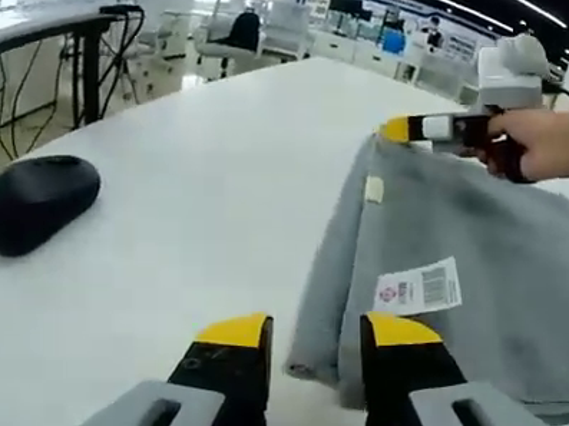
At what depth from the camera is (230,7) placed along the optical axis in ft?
7.699

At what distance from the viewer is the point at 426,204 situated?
0.269m

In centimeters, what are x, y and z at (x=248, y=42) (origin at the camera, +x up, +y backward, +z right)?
(143.4, -230.0, -35.0)

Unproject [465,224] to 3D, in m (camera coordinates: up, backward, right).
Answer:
(-0.015, -0.252, 0.169)

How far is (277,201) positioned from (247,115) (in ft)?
0.590

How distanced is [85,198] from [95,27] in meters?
0.429

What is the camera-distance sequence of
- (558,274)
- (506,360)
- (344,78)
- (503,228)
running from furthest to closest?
(344,78), (503,228), (558,274), (506,360)

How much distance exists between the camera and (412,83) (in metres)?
2.372

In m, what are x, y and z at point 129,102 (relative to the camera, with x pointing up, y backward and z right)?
(0.859, -2.177, -1.320)

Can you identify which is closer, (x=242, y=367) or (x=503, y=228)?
(x=242, y=367)

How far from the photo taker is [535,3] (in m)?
2.808

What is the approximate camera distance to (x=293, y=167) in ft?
0.922

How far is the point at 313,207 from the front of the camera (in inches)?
9.27

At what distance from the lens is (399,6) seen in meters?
4.739

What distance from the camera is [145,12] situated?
7.701ft

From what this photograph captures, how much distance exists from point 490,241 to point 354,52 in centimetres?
263.1

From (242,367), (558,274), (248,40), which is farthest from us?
(248,40)

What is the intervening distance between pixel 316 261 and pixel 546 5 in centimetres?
584.5

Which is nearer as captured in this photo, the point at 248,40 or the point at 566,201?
the point at 566,201

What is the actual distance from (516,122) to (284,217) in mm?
212

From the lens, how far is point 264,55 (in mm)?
2516

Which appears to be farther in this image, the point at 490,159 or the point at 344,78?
the point at 344,78

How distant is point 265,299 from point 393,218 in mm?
135
